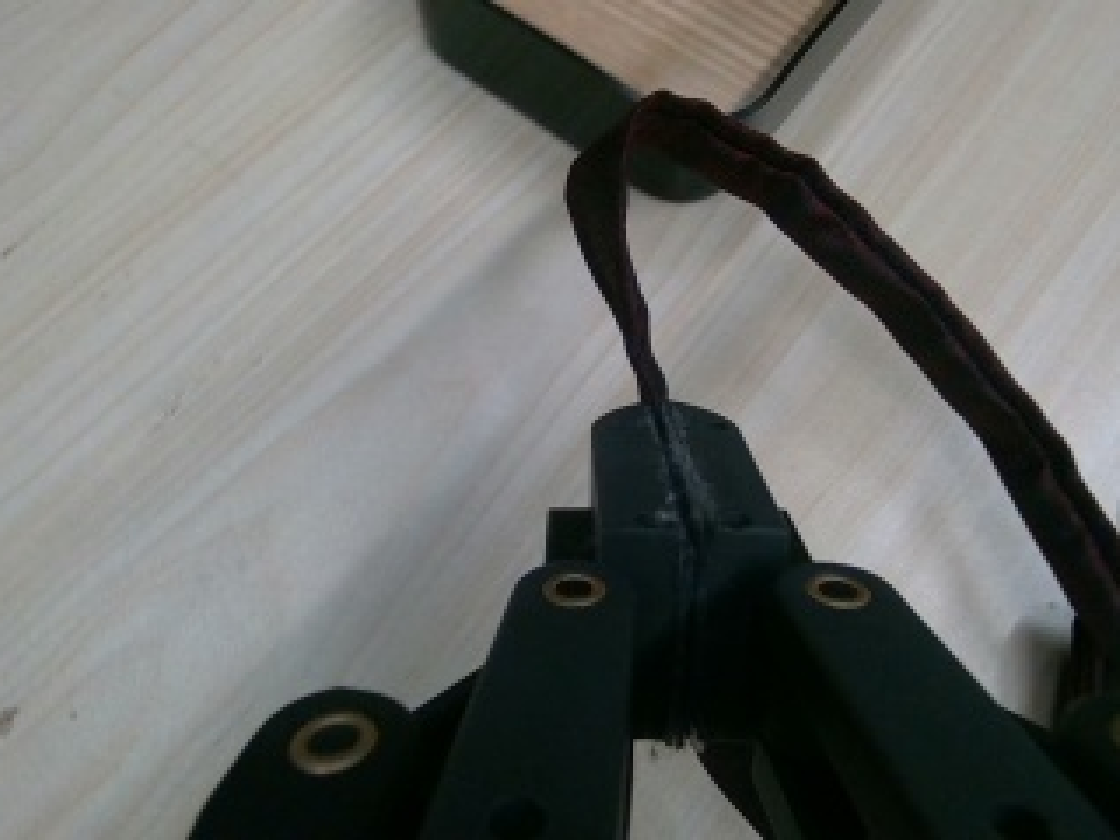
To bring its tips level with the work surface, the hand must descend 0.051m.
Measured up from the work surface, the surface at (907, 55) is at 0.000m.
